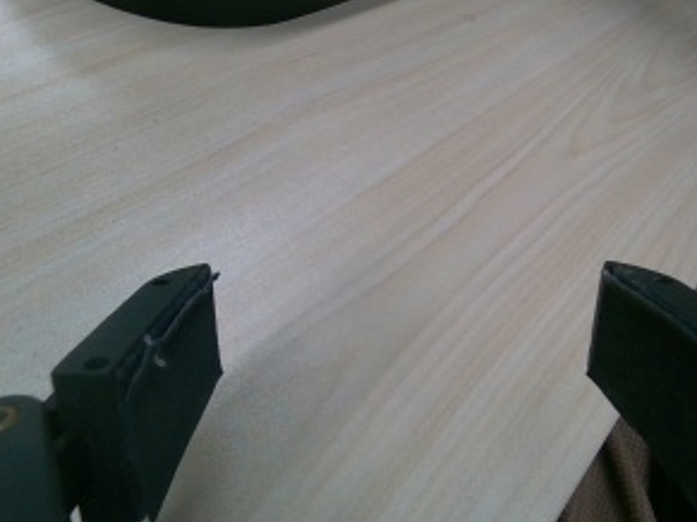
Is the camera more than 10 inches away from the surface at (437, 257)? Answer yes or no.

No.

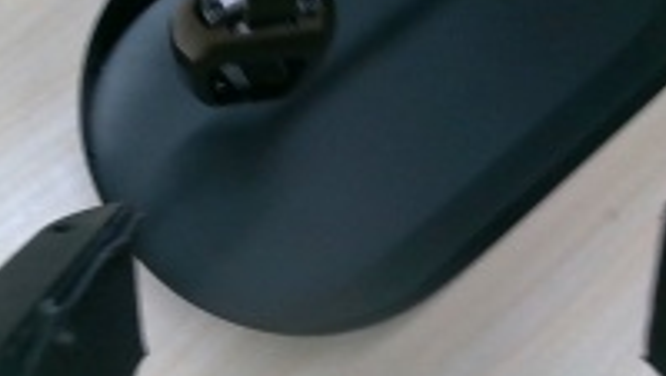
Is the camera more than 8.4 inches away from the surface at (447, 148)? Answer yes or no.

Yes.

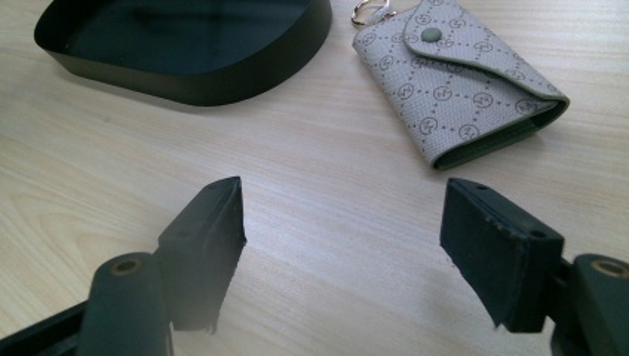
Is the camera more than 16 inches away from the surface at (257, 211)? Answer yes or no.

No.

